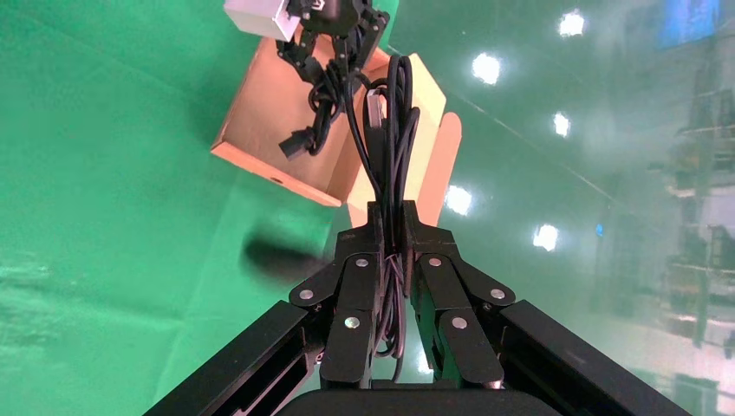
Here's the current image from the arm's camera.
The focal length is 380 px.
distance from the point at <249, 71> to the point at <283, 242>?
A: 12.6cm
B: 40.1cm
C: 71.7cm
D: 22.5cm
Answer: D
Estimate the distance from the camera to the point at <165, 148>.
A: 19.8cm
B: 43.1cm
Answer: B
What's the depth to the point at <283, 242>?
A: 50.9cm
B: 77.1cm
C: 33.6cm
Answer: A
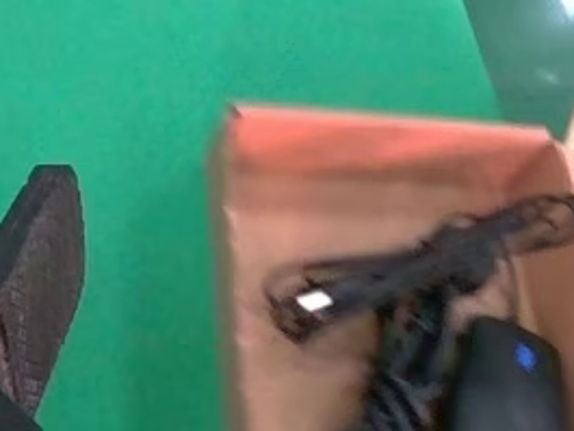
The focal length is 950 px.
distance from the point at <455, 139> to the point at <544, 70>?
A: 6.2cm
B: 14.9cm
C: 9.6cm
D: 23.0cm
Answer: B
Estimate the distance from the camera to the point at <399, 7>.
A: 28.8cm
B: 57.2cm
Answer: B
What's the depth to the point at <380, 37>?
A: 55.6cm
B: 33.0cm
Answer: A
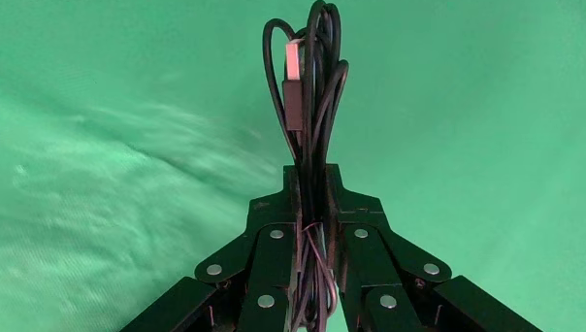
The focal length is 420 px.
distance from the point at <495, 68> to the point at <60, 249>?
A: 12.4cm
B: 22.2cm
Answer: B
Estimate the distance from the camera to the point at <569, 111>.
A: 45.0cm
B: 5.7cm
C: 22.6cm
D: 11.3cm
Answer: C
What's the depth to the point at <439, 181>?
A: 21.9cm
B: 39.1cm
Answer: A
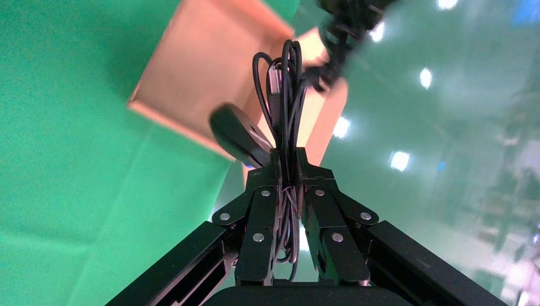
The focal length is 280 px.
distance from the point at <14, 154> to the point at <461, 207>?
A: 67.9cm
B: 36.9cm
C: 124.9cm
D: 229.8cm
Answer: C
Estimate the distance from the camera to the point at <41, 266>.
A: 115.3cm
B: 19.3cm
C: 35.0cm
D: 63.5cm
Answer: C
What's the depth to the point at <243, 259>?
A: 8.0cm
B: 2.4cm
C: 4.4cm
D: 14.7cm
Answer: A
